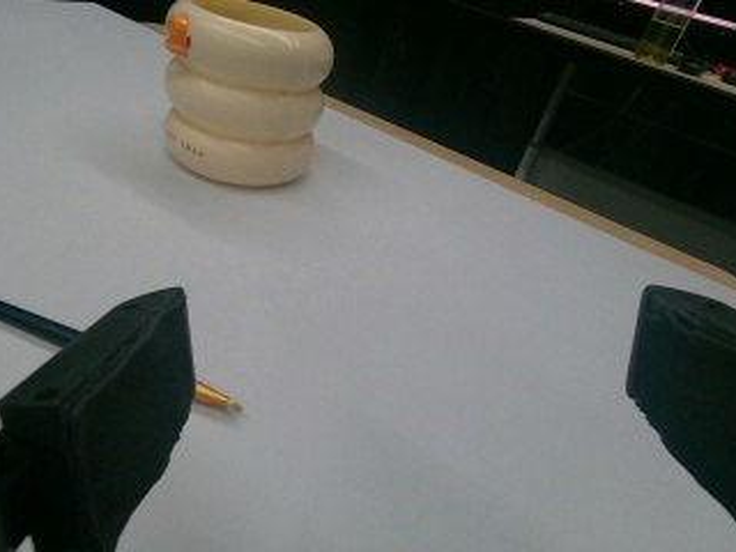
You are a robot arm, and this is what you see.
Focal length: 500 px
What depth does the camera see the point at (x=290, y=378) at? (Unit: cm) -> 20.8 cm.
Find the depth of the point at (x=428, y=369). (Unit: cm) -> 23.3 cm.
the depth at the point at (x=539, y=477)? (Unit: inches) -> 7.8 in.
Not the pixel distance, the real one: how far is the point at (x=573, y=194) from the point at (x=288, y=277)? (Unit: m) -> 1.626 m.
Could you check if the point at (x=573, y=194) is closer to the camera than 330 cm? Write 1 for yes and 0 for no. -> 1
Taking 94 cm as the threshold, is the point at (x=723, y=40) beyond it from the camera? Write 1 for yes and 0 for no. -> 1
